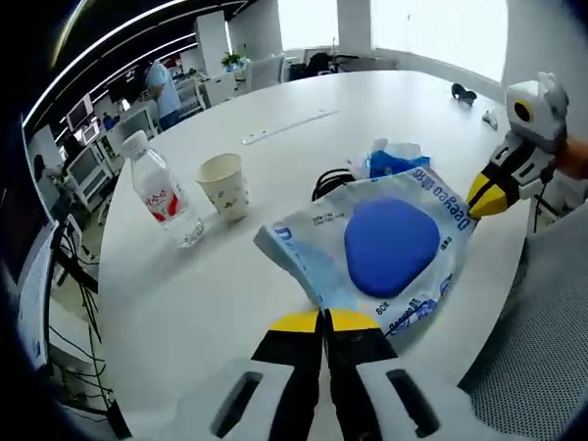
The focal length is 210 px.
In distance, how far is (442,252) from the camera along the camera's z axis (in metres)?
0.16

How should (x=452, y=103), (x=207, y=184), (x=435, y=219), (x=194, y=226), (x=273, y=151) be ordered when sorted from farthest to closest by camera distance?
1. (x=452, y=103)
2. (x=273, y=151)
3. (x=194, y=226)
4. (x=207, y=184)
5. (x=435, y=219)

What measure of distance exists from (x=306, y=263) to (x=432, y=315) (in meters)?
0.16

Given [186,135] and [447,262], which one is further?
[186,135]

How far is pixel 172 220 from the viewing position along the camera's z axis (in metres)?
0.24

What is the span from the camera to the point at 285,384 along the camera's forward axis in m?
0.05

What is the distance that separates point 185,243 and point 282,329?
0.813ft

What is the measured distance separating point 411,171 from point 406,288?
0.14m

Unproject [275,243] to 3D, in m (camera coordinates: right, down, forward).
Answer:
(-0.012, 0.015, 0.132)

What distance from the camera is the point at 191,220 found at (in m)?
0.27

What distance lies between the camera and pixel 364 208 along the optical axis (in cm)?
17.0

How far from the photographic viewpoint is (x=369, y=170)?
0.844 ft

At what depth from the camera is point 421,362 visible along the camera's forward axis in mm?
140

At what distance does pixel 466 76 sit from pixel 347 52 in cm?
173.2

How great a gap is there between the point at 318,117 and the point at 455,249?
49.9 cm

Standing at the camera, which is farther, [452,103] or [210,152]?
[452,103]

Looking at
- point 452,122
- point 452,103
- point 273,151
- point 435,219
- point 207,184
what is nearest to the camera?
point 435,219

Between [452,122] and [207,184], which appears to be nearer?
[207,184]

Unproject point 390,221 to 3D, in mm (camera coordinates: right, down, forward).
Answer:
(82, 1, 164)

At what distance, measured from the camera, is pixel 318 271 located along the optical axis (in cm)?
13.5

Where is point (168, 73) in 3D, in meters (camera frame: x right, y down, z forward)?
(-1.507, -1.651, 1.598)

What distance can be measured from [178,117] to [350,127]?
7.966 ft

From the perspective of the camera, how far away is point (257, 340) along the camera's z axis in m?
0.19
